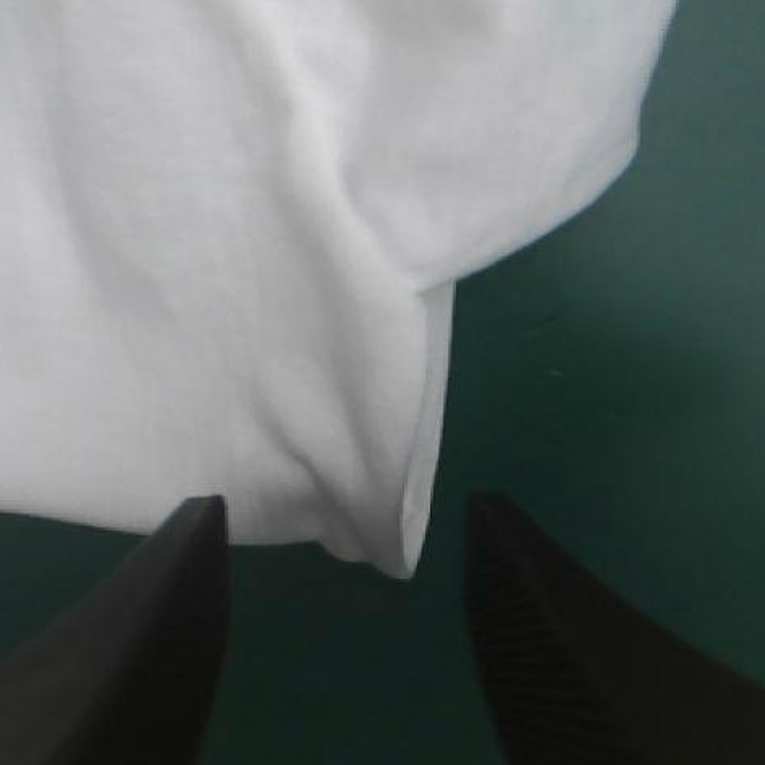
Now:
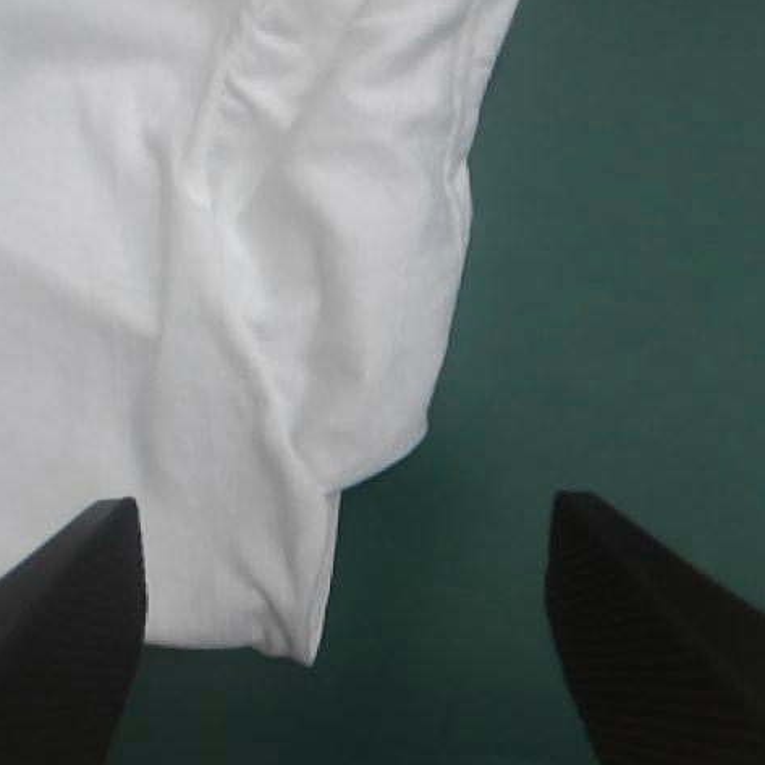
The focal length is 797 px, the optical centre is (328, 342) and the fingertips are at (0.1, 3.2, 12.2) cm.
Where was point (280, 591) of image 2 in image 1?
[342, 469]
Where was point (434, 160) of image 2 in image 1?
out of view
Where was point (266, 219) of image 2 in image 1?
out of view
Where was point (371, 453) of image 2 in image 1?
[517, 204]
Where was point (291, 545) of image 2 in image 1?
[356, 390]
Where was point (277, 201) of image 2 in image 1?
out of view
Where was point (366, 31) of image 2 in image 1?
out of view
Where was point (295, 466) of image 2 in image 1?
[357, 244]
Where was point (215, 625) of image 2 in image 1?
[238, 514]
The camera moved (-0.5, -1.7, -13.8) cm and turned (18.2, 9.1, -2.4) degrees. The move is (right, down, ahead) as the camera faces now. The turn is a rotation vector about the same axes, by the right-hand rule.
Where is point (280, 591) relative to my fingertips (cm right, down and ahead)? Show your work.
Match in image 1: (342, 469)
Lens distortion: small
Corrected for the turn = (342, 469) rotated by (-18.2, -9.1, 2.4) degrees = (196, 754)
Parallax in y = 754 - 591 = 163 px
Pixels from centre = 754 - 342 = 412 px
Depth = (focal length · move down - pixels from centre · move ahead) / parallax = (797 · (-1.7) - 412 · (-13.8)) / 163 = (-1354.9 - (-5685.6)) / 163 = 4330.7 / 163 = 26.6 cm
Right of the camera = (x - centre x) · depth / focal length = (280 - 328) · 26.6 / 797 = -1.6 cm
Down from the camera = (y - centre y) · depth / focal length = (591 - 342) · 26.6 / 797 = 8.3 cm
From the fingertips = (right, down, depth) - fingertips = (-1.6, 8.3, 26.6) - (0.1, 3.2, 12.2) = (-1.7, 5.1, 14.4) cm
Between the fingers? no
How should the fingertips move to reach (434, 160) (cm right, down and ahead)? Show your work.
Match in image 1: out of view, so can't triangulate
Estimated depth ≈ 28.0 cm
Right of the camera = (x - centre x) · depth / focal length = (434 - 328) · 28.0 / 797 = 3.7 cm
Down from the camera = (y - centre y) · depth / focal length = (160 - 342) · 28.0 / 797 = -6.4 cm
From the fingertips = (right, down, depth) - fingertips = (3.7, -6.4, 28.0) - (0.1, 3.2, 12.2) = (3.6, -9.6, 15.8) cm
Between the fingers? no
